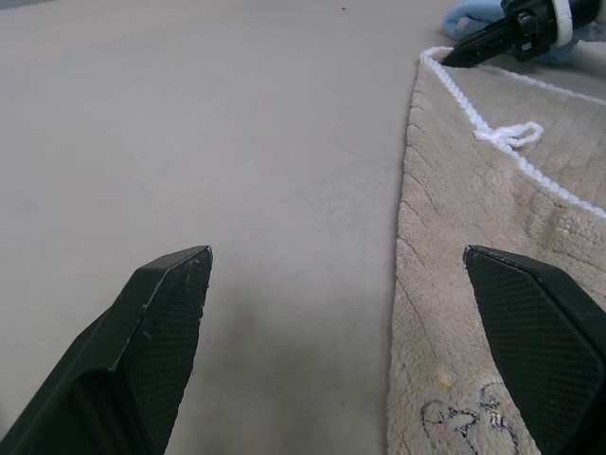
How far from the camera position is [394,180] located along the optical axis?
0.242 meters

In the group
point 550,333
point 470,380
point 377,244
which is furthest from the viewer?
point 377,244

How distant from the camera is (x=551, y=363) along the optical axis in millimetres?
68

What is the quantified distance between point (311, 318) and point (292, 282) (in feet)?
0.070

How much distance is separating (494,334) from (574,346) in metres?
0.028

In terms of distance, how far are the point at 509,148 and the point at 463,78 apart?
0.130 meters

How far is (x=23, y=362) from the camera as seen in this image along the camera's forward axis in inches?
5.92

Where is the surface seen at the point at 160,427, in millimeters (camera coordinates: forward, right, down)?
(69, -27, 37)

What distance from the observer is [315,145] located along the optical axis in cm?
27.0

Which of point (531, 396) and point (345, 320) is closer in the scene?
point (531, 396)

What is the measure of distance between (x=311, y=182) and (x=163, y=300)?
0.176 metres

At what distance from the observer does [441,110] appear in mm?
299

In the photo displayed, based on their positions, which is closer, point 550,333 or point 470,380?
point 550,333

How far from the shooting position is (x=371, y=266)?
18.9 centimetres

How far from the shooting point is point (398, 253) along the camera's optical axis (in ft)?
0.619

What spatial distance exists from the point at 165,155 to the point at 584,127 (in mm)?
331

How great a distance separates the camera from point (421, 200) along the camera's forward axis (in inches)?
8.63

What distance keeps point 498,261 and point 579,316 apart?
0.082 ft

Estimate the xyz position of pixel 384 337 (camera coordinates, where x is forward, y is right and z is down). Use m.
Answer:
(0.161, 0.035, 0.047)

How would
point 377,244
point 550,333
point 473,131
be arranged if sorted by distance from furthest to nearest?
point 473,131 > point 377,244 > point 550,333

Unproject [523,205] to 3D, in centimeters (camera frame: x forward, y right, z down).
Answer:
(22.5, 13.4, -1.5)

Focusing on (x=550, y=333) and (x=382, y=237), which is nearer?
(x=550, y=333)

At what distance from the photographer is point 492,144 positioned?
0.264m
